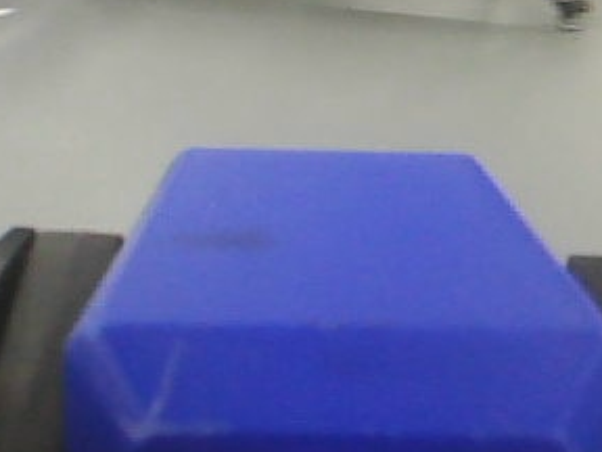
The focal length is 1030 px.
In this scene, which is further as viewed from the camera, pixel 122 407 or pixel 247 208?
pixel 247 208

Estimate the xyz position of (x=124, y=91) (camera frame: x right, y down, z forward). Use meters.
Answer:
(-0.416, -0.317, 2.417)

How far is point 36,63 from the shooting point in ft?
8.339

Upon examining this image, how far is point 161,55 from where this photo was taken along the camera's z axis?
8.443 ft

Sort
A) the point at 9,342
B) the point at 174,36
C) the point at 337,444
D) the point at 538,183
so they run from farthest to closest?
the point at 174,36
the point at 538,183
the point at 9,342
the point at 337,444

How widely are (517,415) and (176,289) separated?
0.094 feet

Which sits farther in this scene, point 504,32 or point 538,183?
point 504,32

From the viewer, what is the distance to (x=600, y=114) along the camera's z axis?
2.303m

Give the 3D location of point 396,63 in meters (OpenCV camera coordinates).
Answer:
(0.237, -0.402, 2.531)

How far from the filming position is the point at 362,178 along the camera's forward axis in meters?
0.108

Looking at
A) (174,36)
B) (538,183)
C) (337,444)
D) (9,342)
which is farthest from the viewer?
(174,36)

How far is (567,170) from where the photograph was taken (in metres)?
2.104

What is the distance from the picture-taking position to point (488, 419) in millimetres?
73

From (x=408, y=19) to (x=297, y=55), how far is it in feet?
1.244

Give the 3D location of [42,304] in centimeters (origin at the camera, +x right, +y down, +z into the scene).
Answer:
(-2.5, 0.7, 10.1)

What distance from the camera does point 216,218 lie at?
0.315ft

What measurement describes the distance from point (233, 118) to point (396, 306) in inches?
88.19

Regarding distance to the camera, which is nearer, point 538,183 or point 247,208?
point 247,208

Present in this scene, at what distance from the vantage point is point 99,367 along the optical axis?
78 mm

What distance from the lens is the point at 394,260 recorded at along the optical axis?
9.1cm

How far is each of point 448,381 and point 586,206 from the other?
1.998 meters

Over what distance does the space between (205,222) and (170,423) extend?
0.027 metres

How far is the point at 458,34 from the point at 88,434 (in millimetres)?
2684
